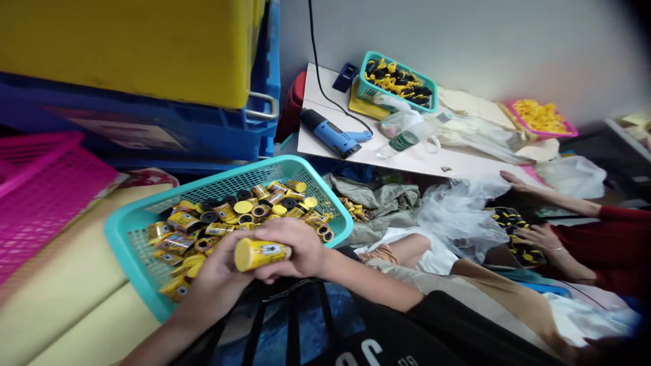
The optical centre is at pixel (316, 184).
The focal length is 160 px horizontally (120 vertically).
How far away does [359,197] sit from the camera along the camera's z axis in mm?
666

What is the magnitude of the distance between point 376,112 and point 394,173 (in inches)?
18.75

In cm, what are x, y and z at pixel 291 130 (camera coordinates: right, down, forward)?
(-11.9, -34.0, 75.8)

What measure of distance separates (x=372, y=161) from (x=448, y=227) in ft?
1.500

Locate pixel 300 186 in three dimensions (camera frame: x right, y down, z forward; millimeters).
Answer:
(-38, 7, 378)

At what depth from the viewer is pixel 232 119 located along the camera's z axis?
214mm

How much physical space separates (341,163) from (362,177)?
11.9 centimetres

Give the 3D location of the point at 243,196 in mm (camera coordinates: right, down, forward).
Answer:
(-156, 32, 345)

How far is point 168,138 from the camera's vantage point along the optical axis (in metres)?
0.282

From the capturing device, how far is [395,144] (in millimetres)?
502

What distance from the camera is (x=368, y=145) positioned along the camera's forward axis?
0.584m

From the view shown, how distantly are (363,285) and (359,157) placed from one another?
1.522 feet

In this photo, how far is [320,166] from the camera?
0.722m

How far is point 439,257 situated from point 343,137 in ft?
2.373

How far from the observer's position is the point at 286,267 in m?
0.163

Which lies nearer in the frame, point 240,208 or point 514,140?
point 240,208

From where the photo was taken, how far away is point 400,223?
673 millimetres

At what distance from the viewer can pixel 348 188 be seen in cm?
65.7

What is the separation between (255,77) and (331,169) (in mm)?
510
